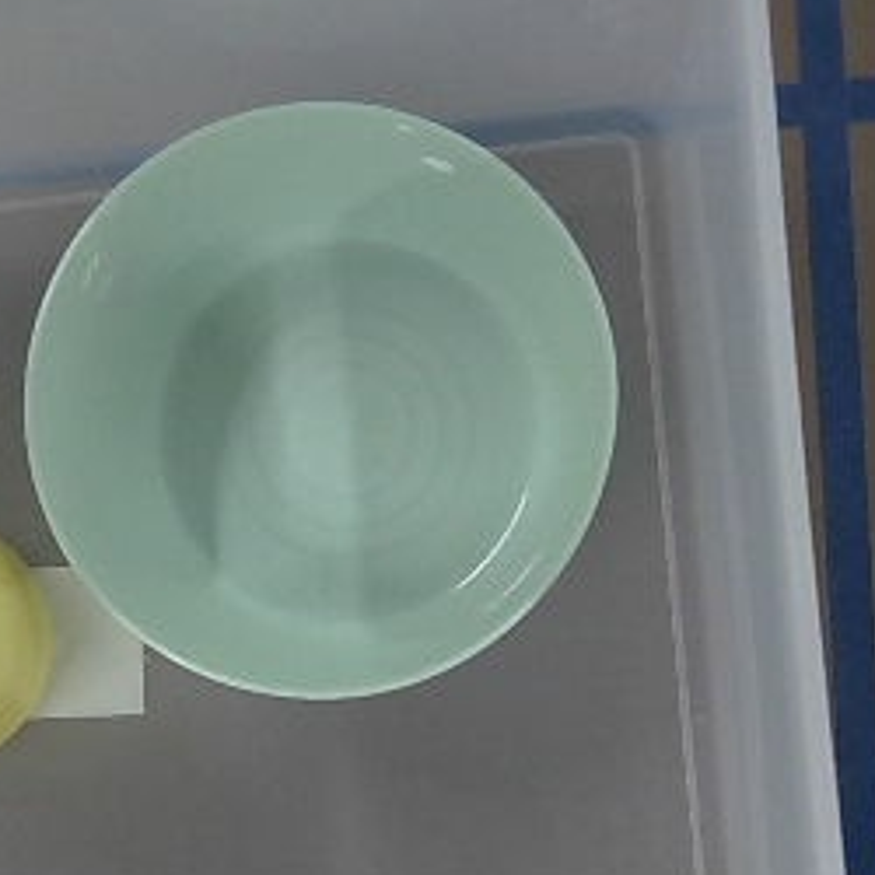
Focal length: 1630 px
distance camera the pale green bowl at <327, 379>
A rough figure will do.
367 mm
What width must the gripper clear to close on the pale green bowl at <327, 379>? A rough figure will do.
119 mm
